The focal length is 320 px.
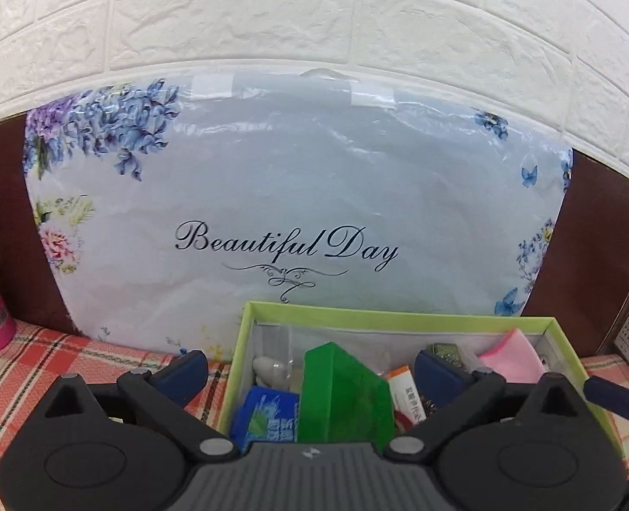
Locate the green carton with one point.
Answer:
(340,397)

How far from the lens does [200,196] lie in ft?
0.728

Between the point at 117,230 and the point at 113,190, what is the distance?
3.5 cm

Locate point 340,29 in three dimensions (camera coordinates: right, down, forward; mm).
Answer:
(19, -161, 188)

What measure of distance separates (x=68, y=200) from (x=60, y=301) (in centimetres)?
13.1

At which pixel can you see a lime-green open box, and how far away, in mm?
[246, 353], 204 mm

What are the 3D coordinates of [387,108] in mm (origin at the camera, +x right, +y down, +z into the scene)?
(49, -98, 196)

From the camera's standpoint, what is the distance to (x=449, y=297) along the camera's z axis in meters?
0.266

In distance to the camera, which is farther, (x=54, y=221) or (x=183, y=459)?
(x=54, y=221)

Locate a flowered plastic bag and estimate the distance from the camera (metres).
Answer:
(298, 198), 0.224 metres

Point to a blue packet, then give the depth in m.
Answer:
(268, 418), 0.158 m

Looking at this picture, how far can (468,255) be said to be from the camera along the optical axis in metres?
0.247

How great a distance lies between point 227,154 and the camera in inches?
8.21

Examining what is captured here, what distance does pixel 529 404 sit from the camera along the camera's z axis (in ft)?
0.217

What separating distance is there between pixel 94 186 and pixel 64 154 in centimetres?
4.4

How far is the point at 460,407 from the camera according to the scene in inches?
2.84

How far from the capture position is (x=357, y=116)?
7.82 inches

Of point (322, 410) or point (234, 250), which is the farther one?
point (234, 250)

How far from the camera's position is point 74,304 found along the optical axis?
27.2cm

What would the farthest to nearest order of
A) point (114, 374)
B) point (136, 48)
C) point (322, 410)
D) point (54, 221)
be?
point (114, 374) > point (54, 221) > point (136, 48) > point (322, 410)
